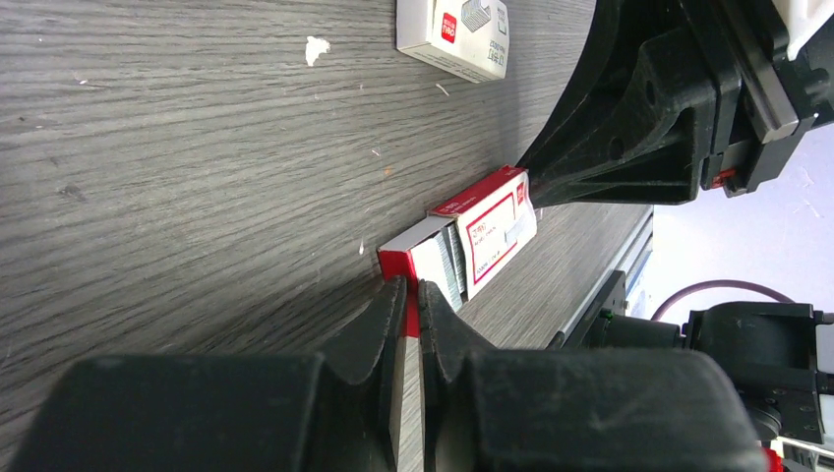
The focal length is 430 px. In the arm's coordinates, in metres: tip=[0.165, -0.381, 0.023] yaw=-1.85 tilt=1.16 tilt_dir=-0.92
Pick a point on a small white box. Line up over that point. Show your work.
Small white box: at (452, 31)
Spot straight below the gripper: (388, 287)
Gap right in the picture ~ 0.010 m
Gap up in the picture ~ 0.090 m
Picture right, in the arm's axes = (cos(yaw), sin(yaw)) = (cos(-1.85), sin(-1.85)) = (-0.276, -0.961)
Picture up, in the arm's axes = (-sin(yaw), cos(yaw)) = (0.961, -0.276)
Move = gap right * picture right + gap up * picture up = 0.010 * (-0.276, -0.961) + 0.090 * (0.961, -0.276) = (0.084, -0.034) m
New position = tip + move = (0.165, -0.381) + (0.084, -0.034) = (0.249, -0.415) m
Distance to move = sqrt(0.084**2 + (-0.034)**2) = 0.091 m
Lined up already (within 0.02 m)? 0.091 >= 0.02, so no
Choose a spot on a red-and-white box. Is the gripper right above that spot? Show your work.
Red-and-white box: at (482, 223)
Spot straight below the gripper: (388, 287)
Gap right in the picture ~ 0.037 m
Gap up in the picture ~ 0.023 m
Picture right, in the arm's axes = (cos(yaw), sin(yaw)) = (cos(-1.85), sin(-1.85)) = (-0.276, -0.961)
Picture up, in the arm's axes = (-sin(yaw), cos(yaw)) = (0.961, -0.276)
Move = gap right * picture right + gap up * picture up = 0.037 * (-0.276, -0.961) + 0.023 * (0.961, -0.276) = (0.012, -0.042) m
New position = tip + move = (0.165, -0.381) + (0.012, -0.042) = (0.177, -0.423) m
Distance to move = sqrt(0.012**2 + (-0.042)**2) = 0.044 m
Lined up (within 0.02 m)? 0.044 >= 0.02, so no
